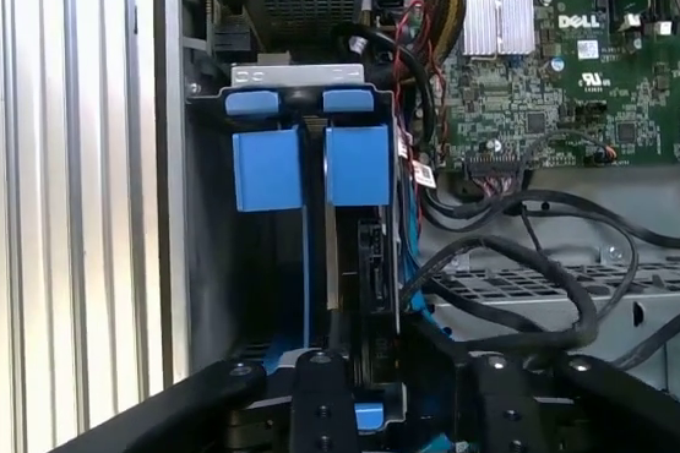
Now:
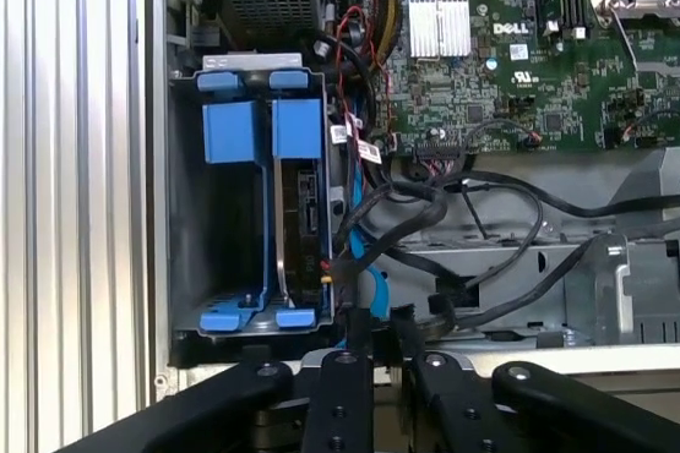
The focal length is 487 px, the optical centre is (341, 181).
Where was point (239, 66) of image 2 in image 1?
[279, 81]
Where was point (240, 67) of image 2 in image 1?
[281, 83]
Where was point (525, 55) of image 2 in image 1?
[594, 53]
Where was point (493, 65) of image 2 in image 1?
[559, 65]
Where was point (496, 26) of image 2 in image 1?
[562, 18]
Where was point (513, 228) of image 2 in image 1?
[576, 254]
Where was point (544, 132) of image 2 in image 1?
[616, 145]
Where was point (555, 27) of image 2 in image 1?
[636, 21]
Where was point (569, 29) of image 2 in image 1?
[651, 24]
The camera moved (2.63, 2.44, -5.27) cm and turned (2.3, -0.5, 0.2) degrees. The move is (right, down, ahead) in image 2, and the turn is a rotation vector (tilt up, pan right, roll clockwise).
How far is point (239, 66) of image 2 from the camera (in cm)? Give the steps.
In image 1: (279, 81)
Lens distortion: small
Corrected for the turn = (279, 81) rotated by (-2.3, 0.5, -0.2) degrees = (283, 102)
Shift in x = 283 - 239 = 44 px
Pixels from centre = 283 - 341 = -58 px
Depth = (focal length * move right - pixels from centre * move ahead) / shift = (487 * 2.63 - (-58) * (-5.27)) / 44 = (1280.81 - 305.66) / 44 = 975.15 / 44 = 22.2 cm
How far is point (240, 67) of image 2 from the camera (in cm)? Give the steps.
In image 1: (281, 83)
Lens distortion: small
Corrected for the turn = (281, 83) rotated by (-2.3, 0.5, -0.2) degrees = (285, 103)
Shift in x = 285 - 240 = 45 px
Pixels from centre = 285 - 341 = -56 px
Depth = (focal length * move right - pixels from centre * move ahead) / shift = (487 * 2.63 - (-56) * (-5.27)) / 45 = (1280.81 - 295.12) / 45 = 985.69 / 45 = 21.9 cm
